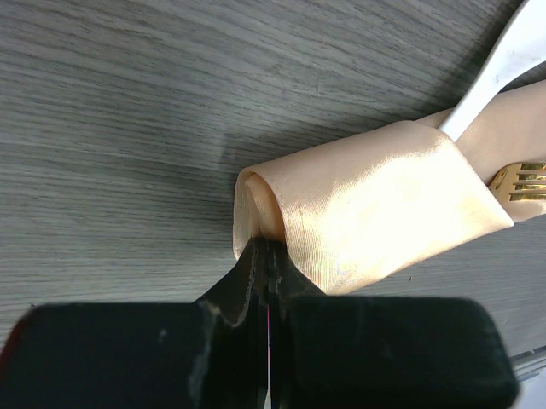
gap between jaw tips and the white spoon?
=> 14.6 cm
